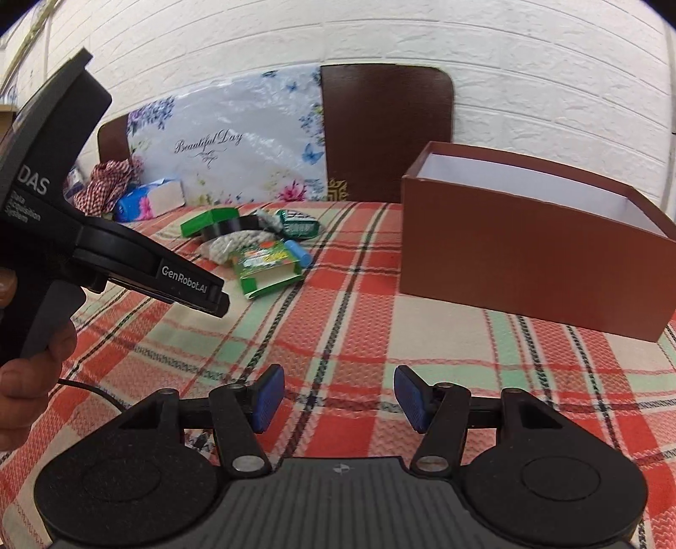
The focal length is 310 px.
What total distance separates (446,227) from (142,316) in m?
0.280

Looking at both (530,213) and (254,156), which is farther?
(254,156)

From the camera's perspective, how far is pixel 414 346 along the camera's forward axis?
218 mm

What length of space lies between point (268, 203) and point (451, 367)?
443mm

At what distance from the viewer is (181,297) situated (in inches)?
5.31

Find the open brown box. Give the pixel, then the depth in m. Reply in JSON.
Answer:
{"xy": [532, 258], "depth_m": 0.202}

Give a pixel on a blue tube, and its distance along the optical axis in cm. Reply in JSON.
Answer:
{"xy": [298, 254], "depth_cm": 32.7}

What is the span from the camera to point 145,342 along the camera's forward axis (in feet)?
0.737

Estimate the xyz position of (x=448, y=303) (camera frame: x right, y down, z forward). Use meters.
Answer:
(0.090, 0.006, 0.259)

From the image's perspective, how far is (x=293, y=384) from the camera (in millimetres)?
192

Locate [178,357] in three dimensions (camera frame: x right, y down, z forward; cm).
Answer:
(-12.6, 4.6, 21.1)

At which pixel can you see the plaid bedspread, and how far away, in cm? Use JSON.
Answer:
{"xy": [338, 321], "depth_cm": 24.6}

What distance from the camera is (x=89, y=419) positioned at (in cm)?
15.2

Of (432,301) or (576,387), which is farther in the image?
(432,301)

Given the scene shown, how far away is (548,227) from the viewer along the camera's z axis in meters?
0.183

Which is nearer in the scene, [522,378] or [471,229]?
[522,378]

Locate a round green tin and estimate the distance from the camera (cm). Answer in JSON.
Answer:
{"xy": [301, 225], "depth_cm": 37.2}

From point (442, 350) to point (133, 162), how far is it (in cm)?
76.1

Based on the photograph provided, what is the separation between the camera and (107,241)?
9.5 centimetres

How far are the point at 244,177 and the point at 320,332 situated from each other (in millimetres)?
431

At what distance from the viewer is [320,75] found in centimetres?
42.0
